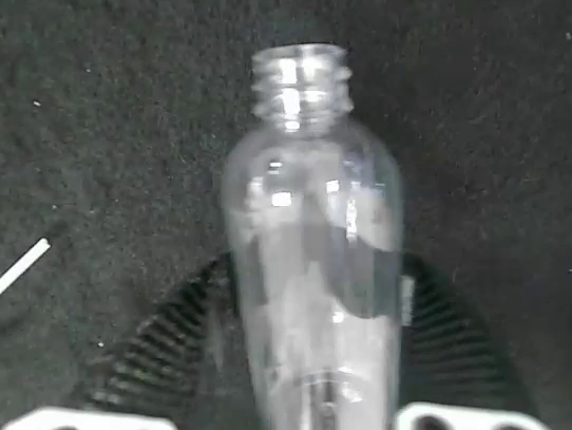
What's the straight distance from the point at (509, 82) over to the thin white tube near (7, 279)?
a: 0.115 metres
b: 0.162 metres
b
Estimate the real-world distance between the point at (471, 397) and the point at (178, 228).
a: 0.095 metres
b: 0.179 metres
a
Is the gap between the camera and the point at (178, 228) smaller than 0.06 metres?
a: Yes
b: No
b
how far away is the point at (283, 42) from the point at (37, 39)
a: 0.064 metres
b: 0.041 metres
a
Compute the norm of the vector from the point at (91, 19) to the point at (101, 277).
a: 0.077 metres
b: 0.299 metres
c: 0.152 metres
a
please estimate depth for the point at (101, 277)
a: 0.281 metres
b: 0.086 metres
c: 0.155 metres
c
